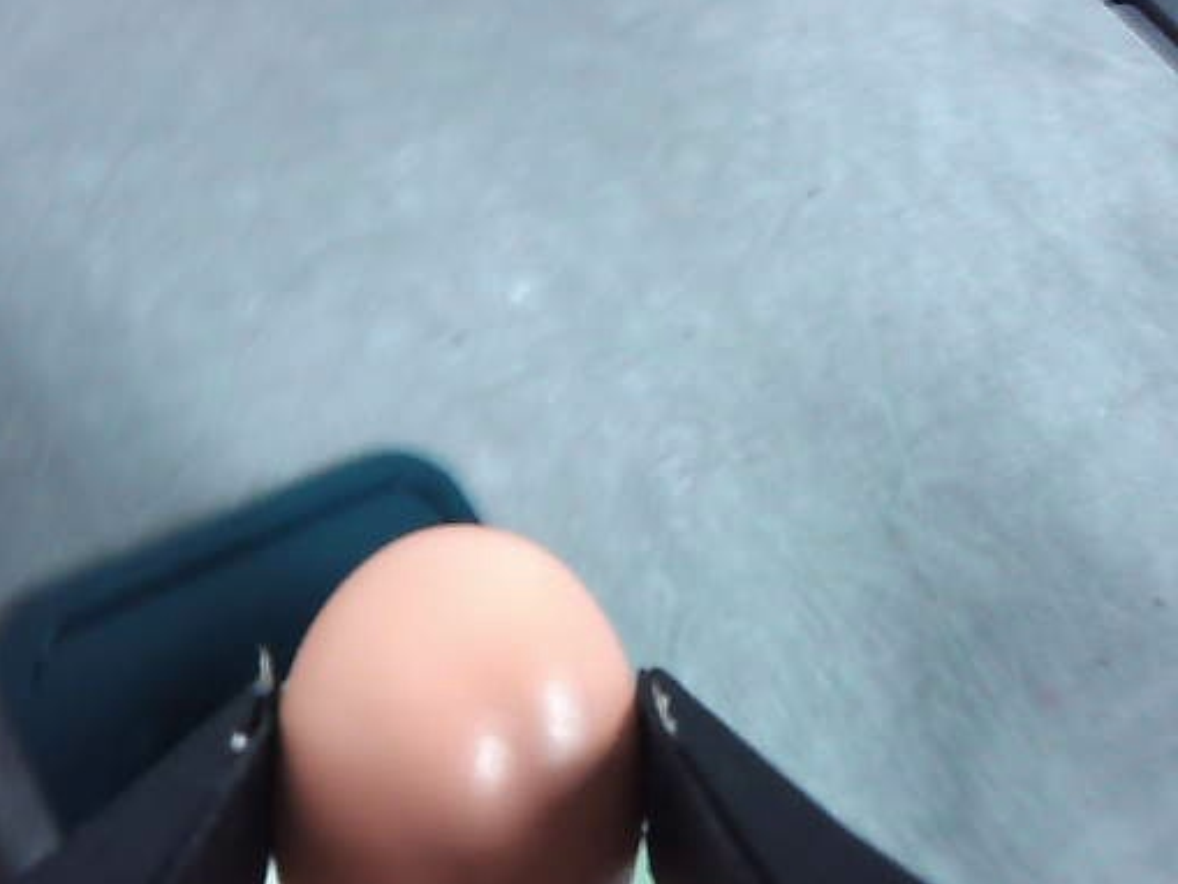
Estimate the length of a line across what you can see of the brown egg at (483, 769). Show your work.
Actual span ≈ 3.8 cm
Endpoints: (283, 769), (637, 769)
Span in pixels = 637 - 283 = 354 px
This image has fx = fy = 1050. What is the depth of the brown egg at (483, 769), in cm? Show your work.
Depth = focal length * actual span / span in pixels = 1050 * 3.8 / 354 = 11.3 cm
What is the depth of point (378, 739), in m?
0.105
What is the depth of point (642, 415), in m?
0.437
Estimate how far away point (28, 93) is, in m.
0.429
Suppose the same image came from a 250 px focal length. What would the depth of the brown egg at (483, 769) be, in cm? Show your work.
Depth = focal length * actual span / span in pixels = 250 * 3.8 / 354 = 2.7 cm
